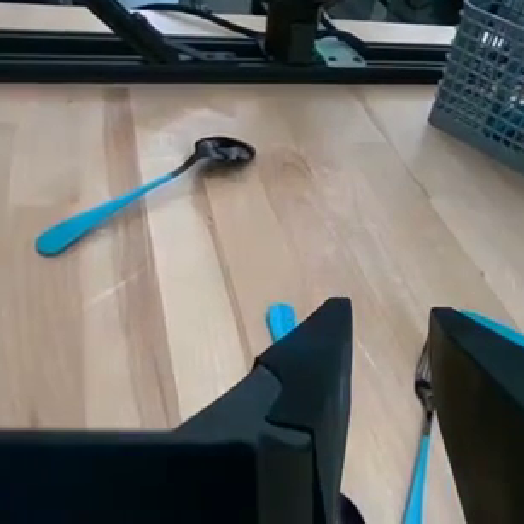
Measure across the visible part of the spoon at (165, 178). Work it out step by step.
True span ≈ 18.4 cm
Opposite edges: (36, 241), (242, 142)
Apparent span = √((242 − 36)² + (241 − 142)²) = 229 px
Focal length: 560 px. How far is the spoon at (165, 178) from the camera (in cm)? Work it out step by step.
Distance = focal length × true span / apparent span = 560 × 18.4 / 229 = 45.0 cm
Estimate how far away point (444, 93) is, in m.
0.571
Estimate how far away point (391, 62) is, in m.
0.666
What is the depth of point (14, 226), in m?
0.372
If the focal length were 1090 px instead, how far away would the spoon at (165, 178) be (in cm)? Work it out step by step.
Distance = focal length × true span / apparent span = 1090 × 18.4 / 229 = 87.6 cm
